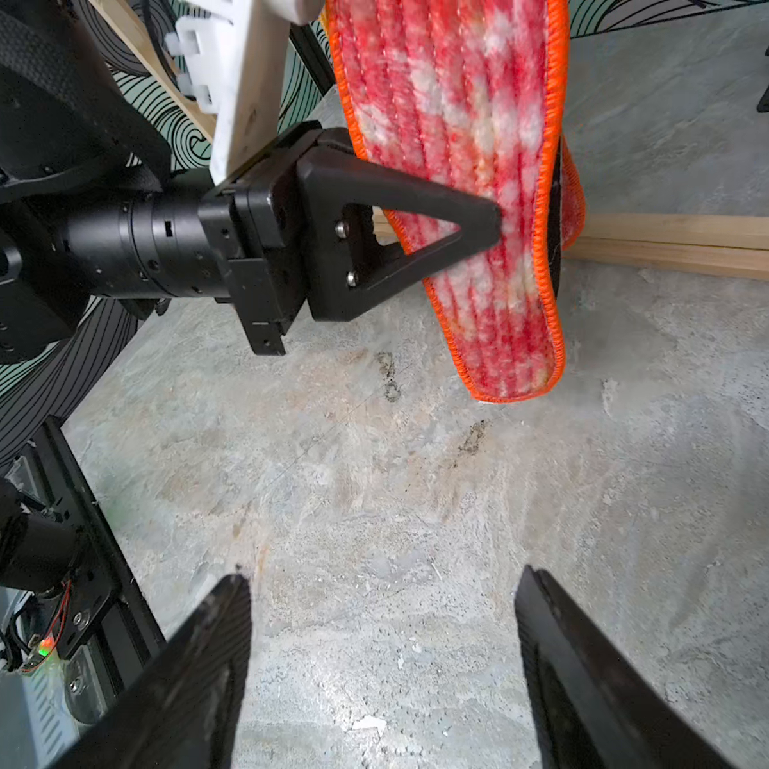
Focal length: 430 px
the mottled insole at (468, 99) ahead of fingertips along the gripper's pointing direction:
11.1 centimetres
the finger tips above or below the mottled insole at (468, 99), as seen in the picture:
Below
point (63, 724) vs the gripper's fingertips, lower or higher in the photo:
Lower
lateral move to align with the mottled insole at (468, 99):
Right by 3.0 centimetres
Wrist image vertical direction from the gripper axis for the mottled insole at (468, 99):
Up
